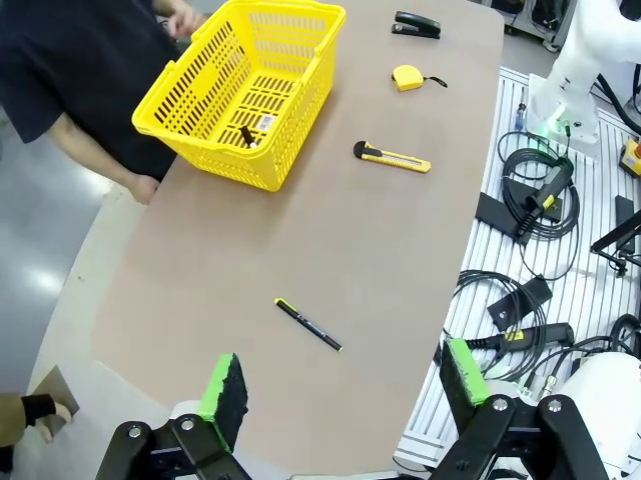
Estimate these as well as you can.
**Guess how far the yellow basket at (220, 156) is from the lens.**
19.9 inches

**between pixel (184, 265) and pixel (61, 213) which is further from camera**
Pixel (61, 213)

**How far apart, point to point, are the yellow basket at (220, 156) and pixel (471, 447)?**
19.7 inches

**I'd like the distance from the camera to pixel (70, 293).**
63.3 inches

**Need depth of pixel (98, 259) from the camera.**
65.0 inches

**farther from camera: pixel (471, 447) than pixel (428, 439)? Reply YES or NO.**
NO

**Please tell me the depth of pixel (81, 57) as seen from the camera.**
21.5 inches

